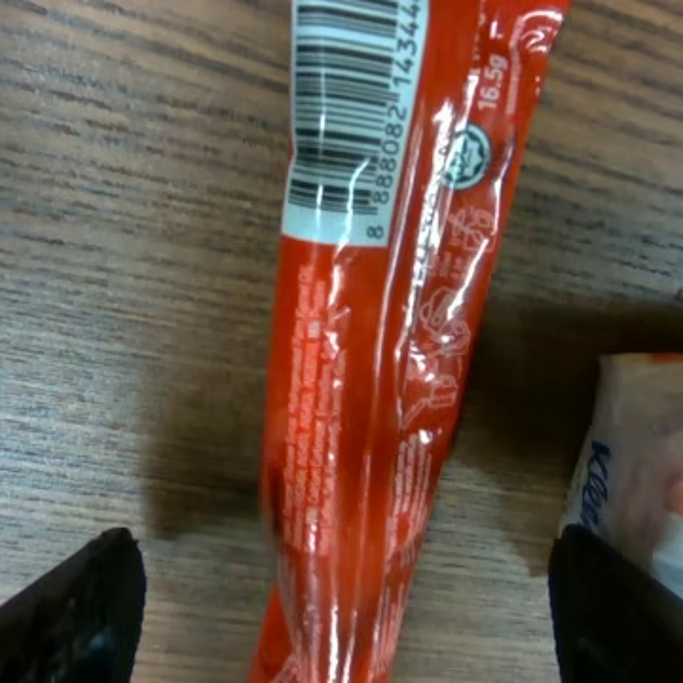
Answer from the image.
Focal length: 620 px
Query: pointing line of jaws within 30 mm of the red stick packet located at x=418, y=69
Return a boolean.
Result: False
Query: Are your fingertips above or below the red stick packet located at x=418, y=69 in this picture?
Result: Below
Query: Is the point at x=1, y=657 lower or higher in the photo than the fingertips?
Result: Lower
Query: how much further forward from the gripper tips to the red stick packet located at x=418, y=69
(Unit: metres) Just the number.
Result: 0.007
